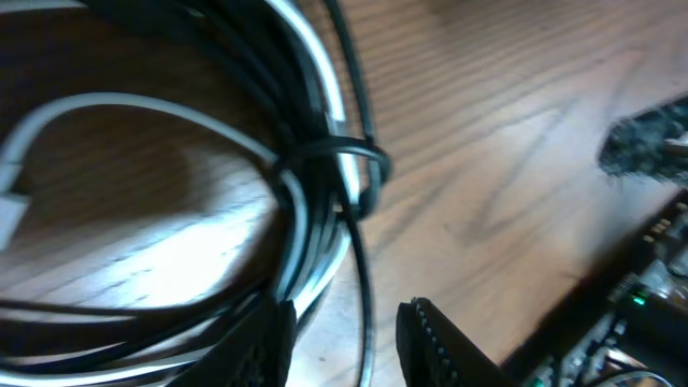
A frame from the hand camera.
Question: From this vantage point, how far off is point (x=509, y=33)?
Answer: 16.5 cm

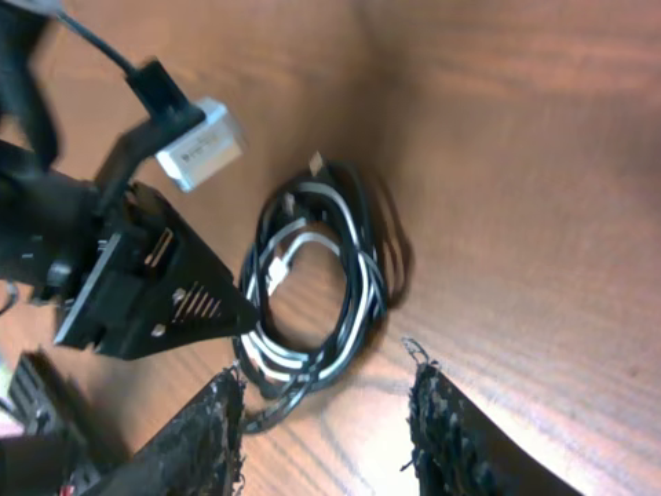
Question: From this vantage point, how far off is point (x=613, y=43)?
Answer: 23.7 cm

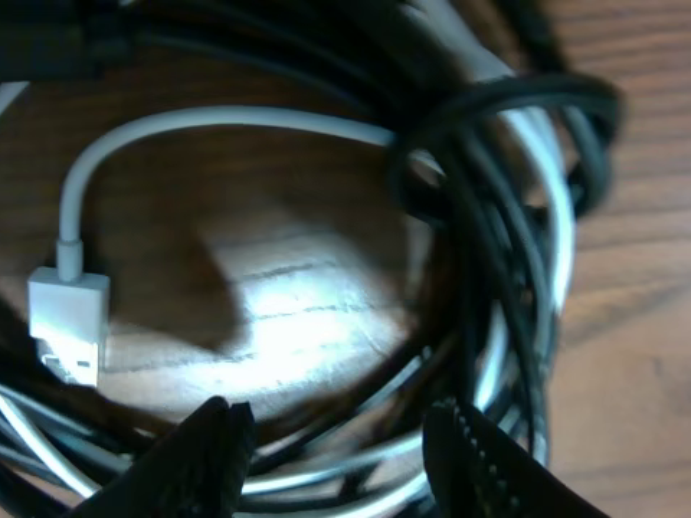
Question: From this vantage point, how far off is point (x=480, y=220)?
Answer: 8.0 cm

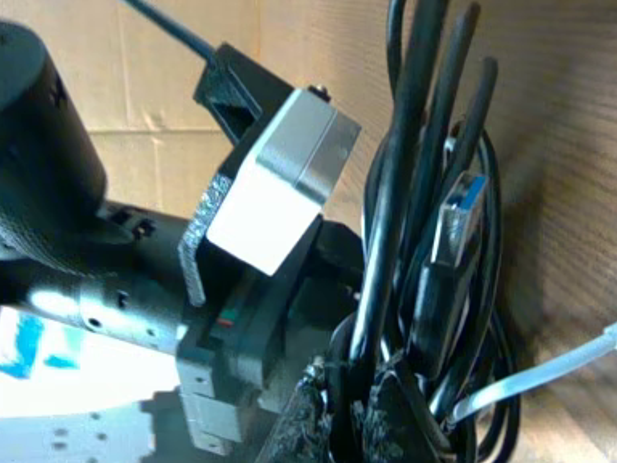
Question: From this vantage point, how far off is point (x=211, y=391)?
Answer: 17.0 cm

